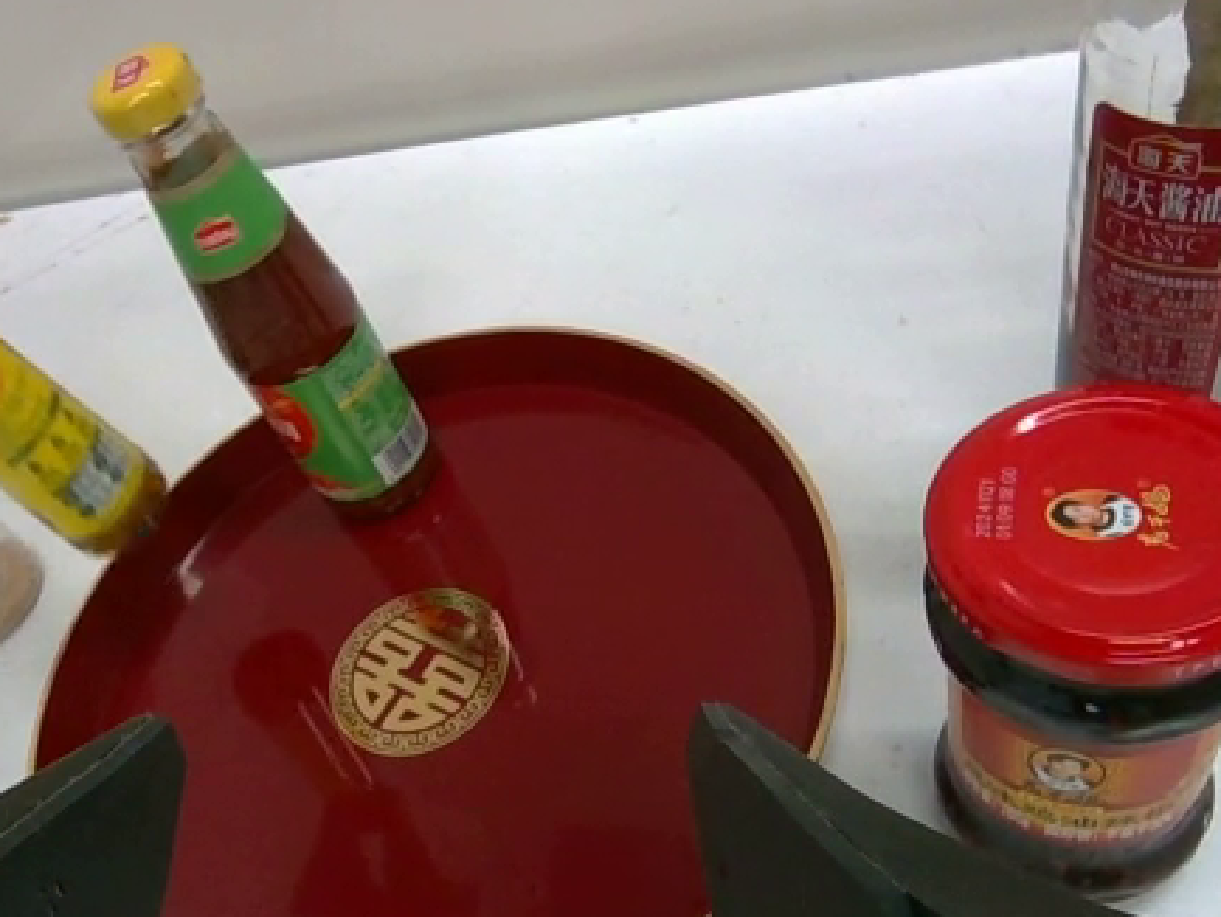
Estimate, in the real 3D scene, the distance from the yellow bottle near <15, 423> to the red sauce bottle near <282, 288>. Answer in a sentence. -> As the crow flies, the yellow bottle near <15, 423> to the red sauce bottle near <282, 288> is 98 mm.
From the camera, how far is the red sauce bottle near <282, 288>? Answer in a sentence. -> The image puts the red sauce bottle near <282, 288> at a depth of 371 mm.
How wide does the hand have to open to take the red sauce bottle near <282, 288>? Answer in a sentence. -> The estimated width of the red sauce bottle near <282, 288> is 46 mm.
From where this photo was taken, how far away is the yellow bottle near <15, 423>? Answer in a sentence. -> Seen from the camera, the yellow bottle near <15, 423> lies at a depth of 358 mm.
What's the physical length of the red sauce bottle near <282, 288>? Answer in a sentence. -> The real-world length of the red sauce bottle near <282, 288> comes to approximately 187 mm.
